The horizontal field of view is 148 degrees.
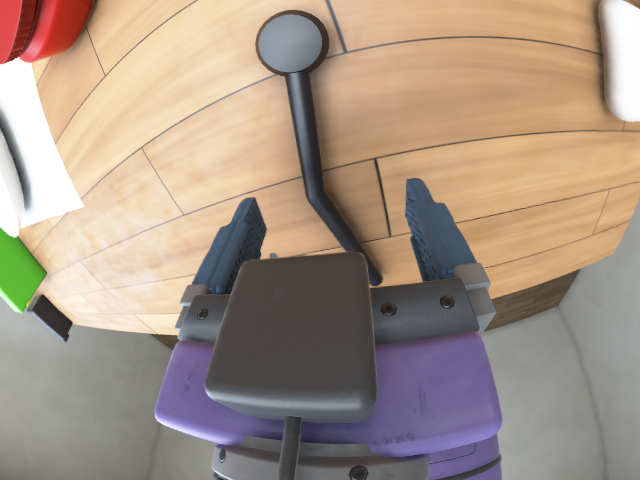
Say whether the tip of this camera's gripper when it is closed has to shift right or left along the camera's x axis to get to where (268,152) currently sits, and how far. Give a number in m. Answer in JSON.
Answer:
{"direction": "left", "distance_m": 0.046}

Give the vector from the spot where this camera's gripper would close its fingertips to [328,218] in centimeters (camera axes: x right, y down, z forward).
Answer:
(-0.1, 0.6, 3.5)

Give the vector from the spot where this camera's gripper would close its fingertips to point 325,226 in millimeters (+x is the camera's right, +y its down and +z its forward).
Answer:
(-3, 10, 64)

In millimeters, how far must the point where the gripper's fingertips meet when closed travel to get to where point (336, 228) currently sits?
44

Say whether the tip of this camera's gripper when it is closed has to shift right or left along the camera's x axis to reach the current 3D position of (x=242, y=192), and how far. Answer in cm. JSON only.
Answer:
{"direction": "left", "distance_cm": 7.3}

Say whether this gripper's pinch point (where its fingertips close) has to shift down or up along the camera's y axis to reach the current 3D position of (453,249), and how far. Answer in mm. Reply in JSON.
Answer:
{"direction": "down", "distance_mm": 26}

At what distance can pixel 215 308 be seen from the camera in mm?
77

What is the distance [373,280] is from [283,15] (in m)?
0.23

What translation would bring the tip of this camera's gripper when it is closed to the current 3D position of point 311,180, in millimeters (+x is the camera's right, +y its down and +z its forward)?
(-13, -19, 13)

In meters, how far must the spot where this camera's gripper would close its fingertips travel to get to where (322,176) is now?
0.03

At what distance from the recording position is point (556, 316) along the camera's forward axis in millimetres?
1591

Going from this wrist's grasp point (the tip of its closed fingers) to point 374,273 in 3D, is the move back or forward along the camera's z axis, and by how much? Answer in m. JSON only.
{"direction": "forward", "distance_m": 0.081}

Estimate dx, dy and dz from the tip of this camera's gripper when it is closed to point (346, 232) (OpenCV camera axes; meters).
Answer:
(0.014, 0.016, 0.047)

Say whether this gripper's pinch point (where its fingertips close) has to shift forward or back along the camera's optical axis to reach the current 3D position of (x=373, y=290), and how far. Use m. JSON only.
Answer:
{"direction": "back", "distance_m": 0.084}

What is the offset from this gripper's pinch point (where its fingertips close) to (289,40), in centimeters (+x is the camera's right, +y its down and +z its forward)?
(-2.4, -8.7, -5.2)

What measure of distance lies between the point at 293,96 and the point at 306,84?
0.01 meters

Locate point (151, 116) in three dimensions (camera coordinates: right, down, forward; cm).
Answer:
(-13.8, -10.1, 15.2)

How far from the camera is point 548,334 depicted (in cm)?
152.6

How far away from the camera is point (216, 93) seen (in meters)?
0.14
